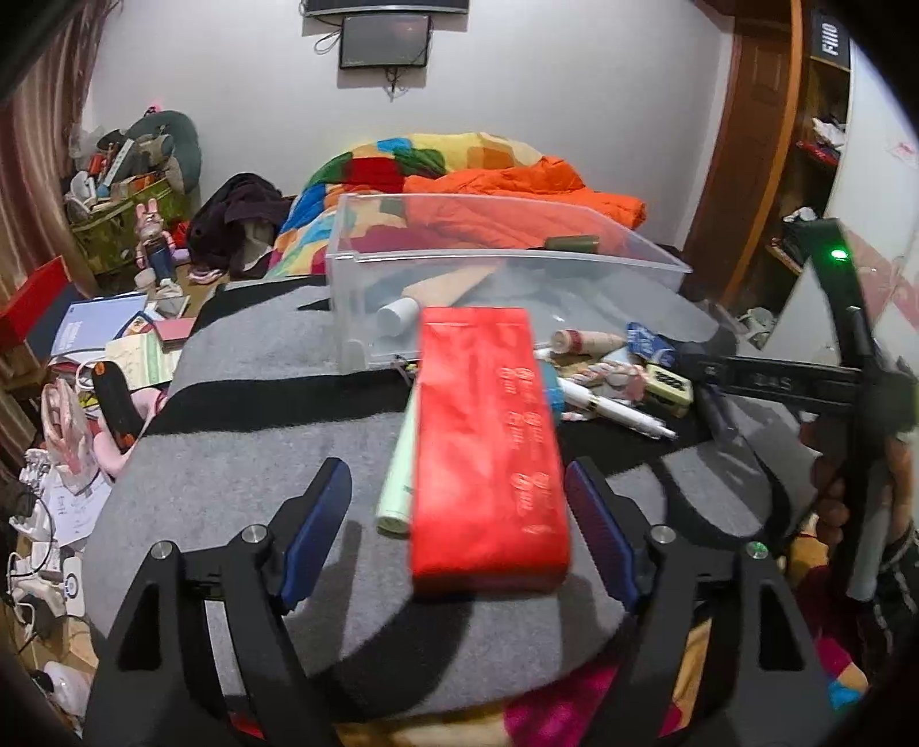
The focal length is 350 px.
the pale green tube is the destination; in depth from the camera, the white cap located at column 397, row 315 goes closer
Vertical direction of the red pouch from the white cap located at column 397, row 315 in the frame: down
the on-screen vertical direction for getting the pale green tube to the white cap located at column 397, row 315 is up
